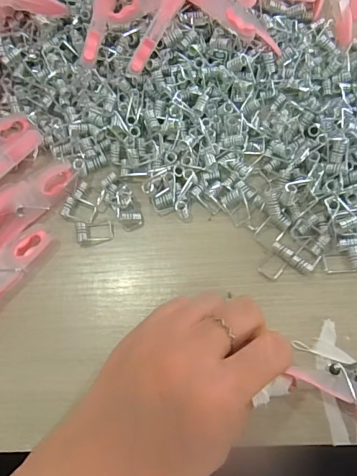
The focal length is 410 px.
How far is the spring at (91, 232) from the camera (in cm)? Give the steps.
Endpoints: (75, 234), (114, 233)
Physical span: about 2.5 cm
Span in the image = sqrt((114 - 75)^2 + (234 - 233)^2) = 39 px
Depth = focal length * physical span / span in the image = 410 * 2.5 / 39 = 26.3 cm
